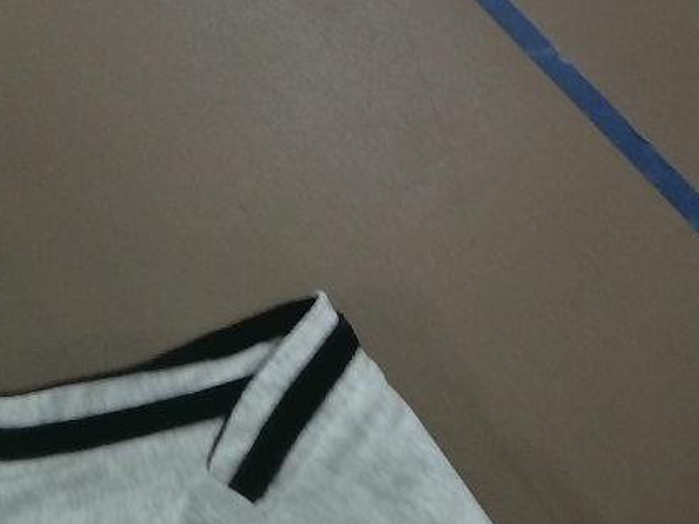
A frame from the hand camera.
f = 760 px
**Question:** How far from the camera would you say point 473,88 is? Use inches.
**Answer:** 11.5in.

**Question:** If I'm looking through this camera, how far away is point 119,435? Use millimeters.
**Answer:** 261mm.

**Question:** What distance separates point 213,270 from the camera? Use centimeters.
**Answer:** 28.6cm.

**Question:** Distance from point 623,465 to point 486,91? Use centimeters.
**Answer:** 14.3cm.

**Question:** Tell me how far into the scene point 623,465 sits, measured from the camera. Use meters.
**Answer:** 0.248m.

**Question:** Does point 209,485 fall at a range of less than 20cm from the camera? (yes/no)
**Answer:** No.

